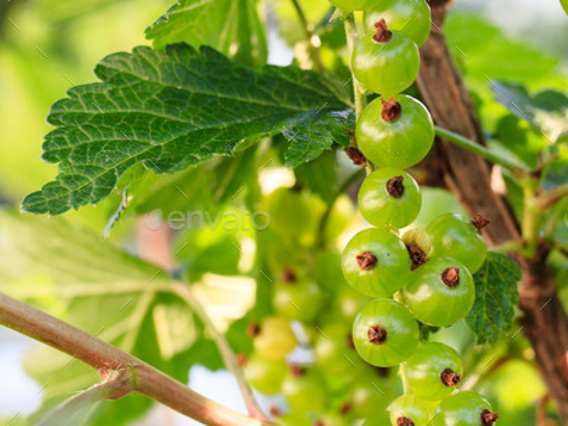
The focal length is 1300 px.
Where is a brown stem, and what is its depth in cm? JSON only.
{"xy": [477, 187], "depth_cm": 17.1}
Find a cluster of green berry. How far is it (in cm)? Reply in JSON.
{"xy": [391, 237], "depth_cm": 13.8}
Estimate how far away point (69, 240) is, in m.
0.199
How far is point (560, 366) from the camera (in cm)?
17.4
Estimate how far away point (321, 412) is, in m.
0.192
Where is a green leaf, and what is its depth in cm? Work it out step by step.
Pixel: (172, 117)
Edge pixels: (44, 150), (329, 80)
Size in pixels = sqrt((329 - 44)^2 + (150 - 80)^2) = 293 px
Physical size ≈ 3.3 cm
Distance from the camera = focal length * physical size / size in pixels = 1300 * 3.3 / 293 = 14.6 cm
